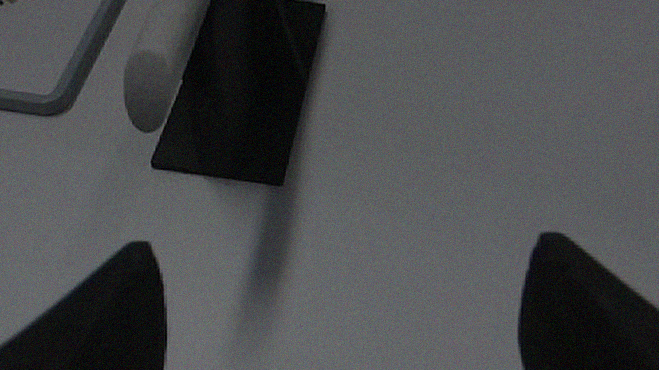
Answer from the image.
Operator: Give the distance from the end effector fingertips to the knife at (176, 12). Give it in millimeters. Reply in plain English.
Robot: 198 millimetres, roughly.
